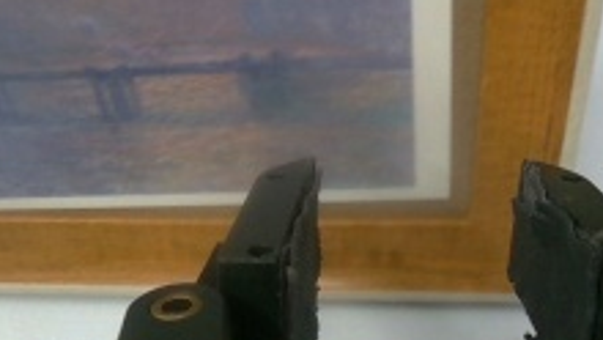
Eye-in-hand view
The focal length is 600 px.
### Calculate the distance from point column 89, row 42 to point column 445, row 160. Answer in cm.
10.4

### Calculate the distance from point column 401, row 207 to point column 557, row 242. Answer in cm.
10.2

### Calculate the distance from point column 472, row 259 to point column 9, row 333. Answer in cm.
16.1

### I'd like the distance from the camera to point column 401, row 207. Answer in cm.
18.1

### Along the viewing direction, how far away is point column 445, row 83 (cm)?
15.8

### What depth does the camera see point column 9, row 333 at (cm)?
21.6

### Find the depth of point column 472, row 259. Answer in cm.
18.3

